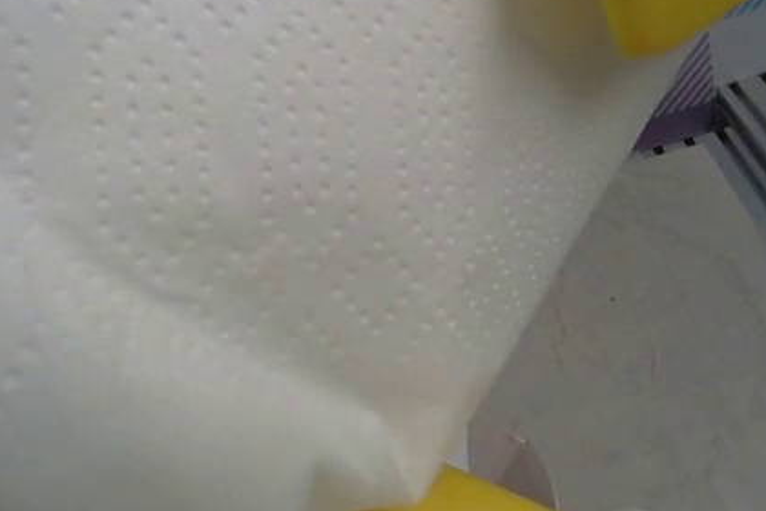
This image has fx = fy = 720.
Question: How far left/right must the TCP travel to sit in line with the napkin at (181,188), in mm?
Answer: 12 millimetres left.

